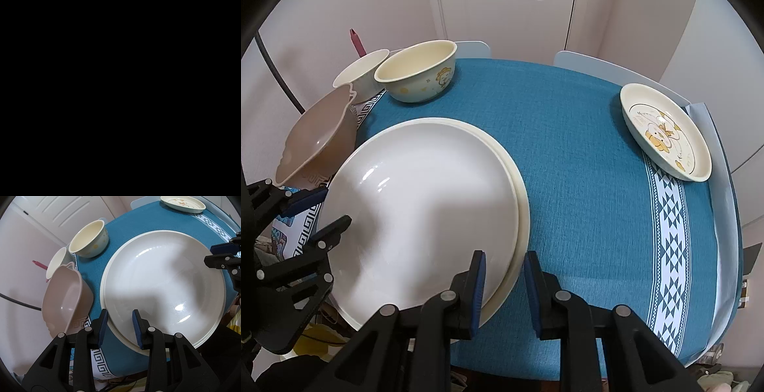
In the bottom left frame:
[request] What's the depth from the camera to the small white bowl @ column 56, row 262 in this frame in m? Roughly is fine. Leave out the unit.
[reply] 0.28
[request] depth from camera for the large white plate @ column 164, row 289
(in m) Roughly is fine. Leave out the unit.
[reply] 0.14
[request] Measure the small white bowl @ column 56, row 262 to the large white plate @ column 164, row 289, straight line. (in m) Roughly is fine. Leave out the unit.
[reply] 0.36
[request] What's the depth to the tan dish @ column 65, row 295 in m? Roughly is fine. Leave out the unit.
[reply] 0.25
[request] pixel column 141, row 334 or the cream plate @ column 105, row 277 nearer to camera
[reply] pixel column 141, row 334
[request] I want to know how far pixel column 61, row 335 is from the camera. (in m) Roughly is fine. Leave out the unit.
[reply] 0.06
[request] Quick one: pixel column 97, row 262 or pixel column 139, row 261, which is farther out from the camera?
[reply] pixel column 97, row 262
